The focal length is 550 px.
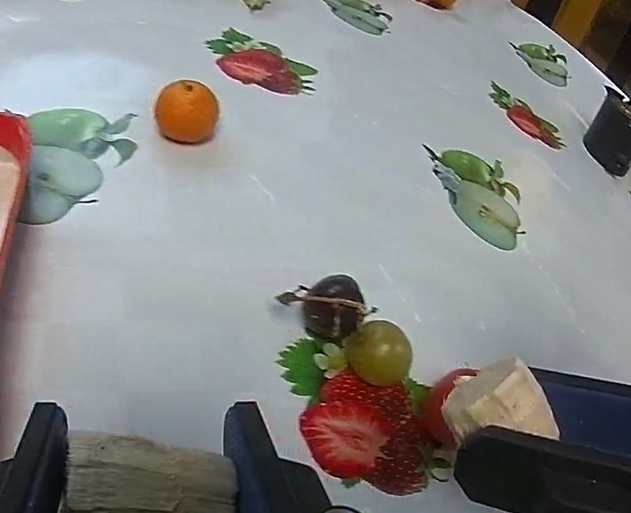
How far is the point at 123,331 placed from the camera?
0.669 ft

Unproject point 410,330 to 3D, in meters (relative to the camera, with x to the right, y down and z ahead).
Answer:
(0.046, 0.034, 0.259)

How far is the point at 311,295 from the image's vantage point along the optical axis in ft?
0.724

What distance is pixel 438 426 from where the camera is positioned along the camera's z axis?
0.697 ft

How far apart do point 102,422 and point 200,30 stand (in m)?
0.315

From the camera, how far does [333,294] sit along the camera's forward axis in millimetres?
226

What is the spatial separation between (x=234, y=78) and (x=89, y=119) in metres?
0.111

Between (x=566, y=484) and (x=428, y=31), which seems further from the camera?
(x=428, y=31)

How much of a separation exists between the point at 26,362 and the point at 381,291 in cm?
16.6

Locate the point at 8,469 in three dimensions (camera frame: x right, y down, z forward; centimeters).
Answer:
(-5.2, 3.8, 8.0)

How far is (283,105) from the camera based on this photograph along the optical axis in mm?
348

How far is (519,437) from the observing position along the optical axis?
0.376ft

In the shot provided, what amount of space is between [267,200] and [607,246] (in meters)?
0.281

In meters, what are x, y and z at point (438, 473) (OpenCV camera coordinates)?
(0.056, 0.087, 0.214)

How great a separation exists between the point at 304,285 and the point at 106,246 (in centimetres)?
9.1

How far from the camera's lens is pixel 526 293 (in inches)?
12.25

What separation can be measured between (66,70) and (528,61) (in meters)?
0.537

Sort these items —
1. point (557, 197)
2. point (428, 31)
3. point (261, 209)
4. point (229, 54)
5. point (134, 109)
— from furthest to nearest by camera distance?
1. point (428, 31)
2. point (557, 197)
3. point (229, 54)
4. point (134, 109)
5. point (261, 209)

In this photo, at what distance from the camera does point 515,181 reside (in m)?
0.393

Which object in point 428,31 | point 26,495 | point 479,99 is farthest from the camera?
point 428,31

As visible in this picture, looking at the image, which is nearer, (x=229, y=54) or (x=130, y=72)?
(x=130, y=72)

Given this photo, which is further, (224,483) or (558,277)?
(558,277)

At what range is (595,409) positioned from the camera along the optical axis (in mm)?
132
